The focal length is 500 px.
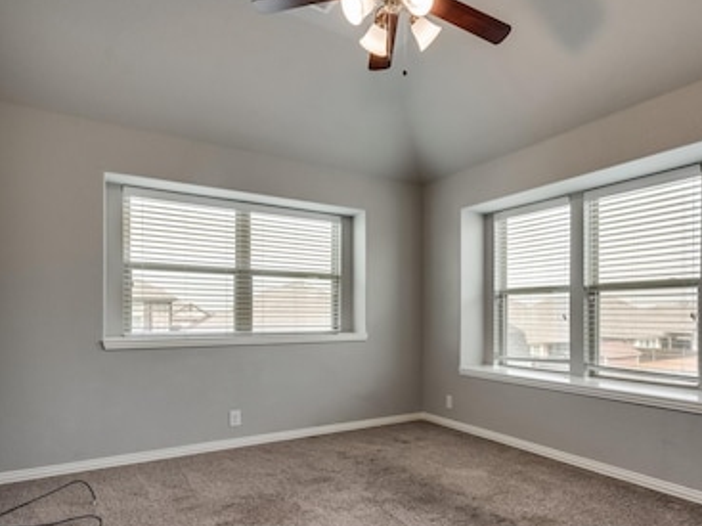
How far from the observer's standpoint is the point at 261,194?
4.63 meters

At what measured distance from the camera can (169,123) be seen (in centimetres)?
426

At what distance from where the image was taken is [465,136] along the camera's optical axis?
435 cm

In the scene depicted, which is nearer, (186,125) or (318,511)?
(318,511)

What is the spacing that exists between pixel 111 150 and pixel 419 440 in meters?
3.28

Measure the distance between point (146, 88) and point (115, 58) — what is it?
26 cm

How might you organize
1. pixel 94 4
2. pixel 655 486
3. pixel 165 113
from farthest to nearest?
pixel 165 113, pixel 94 4, pixel 655 486

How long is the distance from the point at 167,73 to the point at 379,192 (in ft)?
6.71

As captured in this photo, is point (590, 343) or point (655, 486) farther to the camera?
point (590, 343)

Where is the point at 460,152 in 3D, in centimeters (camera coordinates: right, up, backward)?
(101, 98, -455)

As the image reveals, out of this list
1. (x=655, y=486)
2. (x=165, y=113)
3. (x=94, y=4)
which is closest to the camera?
(x=655, y=486)

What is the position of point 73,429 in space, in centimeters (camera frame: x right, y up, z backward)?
(-190, -120, -387)

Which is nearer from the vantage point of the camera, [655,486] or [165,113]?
[655,486]

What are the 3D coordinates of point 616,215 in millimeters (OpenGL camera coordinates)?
(2061, 371, -3645)

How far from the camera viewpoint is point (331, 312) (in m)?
5.13

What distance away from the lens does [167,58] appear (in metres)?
3.83

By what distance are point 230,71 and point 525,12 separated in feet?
6.79

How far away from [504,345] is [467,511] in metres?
2.27

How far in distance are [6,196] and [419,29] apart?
298 cm

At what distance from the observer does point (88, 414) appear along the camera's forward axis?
3.92m

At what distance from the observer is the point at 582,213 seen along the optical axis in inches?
154

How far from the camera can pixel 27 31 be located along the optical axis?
358 centimetres

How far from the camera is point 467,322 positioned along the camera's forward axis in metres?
4.73
